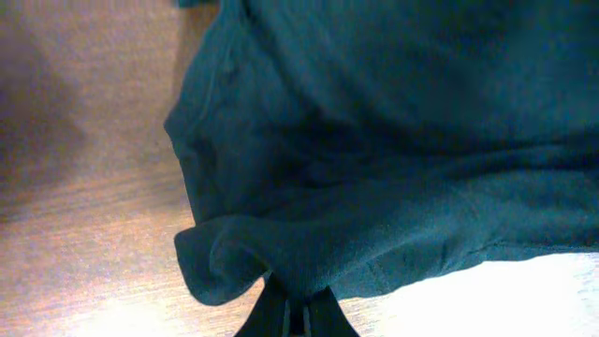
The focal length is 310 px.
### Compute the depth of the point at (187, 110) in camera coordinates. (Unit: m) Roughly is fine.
0.23 meters

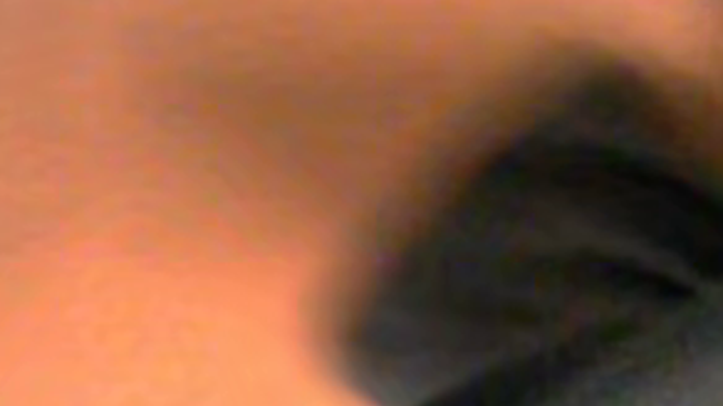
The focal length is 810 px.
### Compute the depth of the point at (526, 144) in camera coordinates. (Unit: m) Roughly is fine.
0.29 meters

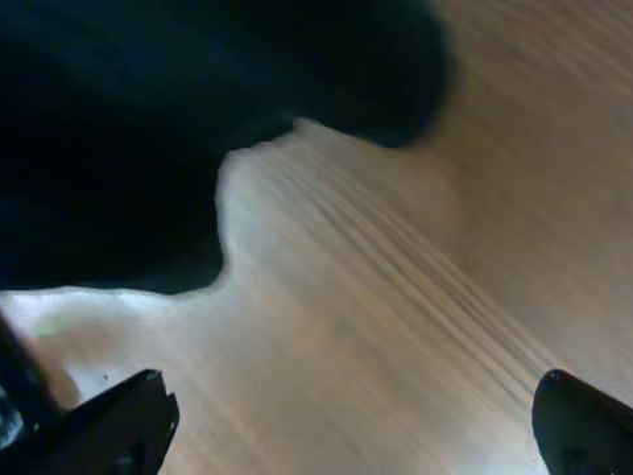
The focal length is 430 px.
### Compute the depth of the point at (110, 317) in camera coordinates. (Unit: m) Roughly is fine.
0.41 meters

